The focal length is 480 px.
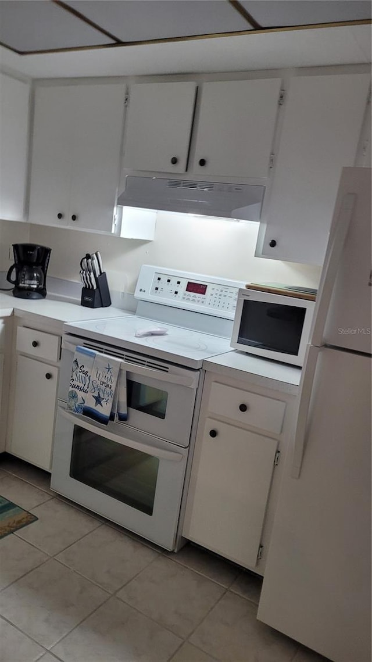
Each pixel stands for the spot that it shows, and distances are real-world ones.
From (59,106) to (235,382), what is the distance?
1905 mm

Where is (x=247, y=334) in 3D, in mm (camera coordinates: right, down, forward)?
(283, 16, 2215)

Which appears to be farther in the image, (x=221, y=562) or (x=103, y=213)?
(x=103, y=213)

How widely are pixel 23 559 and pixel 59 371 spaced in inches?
34.4

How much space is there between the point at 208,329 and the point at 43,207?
126 centimetres

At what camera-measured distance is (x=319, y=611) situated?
5.51ft

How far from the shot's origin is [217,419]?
204 cm

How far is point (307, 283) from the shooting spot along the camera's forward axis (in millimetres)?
2379

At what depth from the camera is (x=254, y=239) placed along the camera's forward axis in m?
2.51

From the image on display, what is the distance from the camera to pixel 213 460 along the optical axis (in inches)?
81.1

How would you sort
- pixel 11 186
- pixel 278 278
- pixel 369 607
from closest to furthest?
pixel 369 607
pixel 278 278
pixel 11 186

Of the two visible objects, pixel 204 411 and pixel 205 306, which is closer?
pixel 204 411

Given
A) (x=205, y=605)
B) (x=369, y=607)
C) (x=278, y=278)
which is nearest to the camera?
(x=369, y=607)

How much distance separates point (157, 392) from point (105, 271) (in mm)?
1179

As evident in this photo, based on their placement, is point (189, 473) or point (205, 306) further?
point (205, 306)

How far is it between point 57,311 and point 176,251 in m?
0.74

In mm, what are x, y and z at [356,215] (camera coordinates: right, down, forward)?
(536, -363, 1521)

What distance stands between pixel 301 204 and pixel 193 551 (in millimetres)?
1653

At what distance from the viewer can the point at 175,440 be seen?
2090 mm

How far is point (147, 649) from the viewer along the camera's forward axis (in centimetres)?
172

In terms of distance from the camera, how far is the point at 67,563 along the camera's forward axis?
81.9 inches

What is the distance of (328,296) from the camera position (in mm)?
1560

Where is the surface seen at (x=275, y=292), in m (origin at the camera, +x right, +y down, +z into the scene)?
(0.39, -0.17, 2.13)
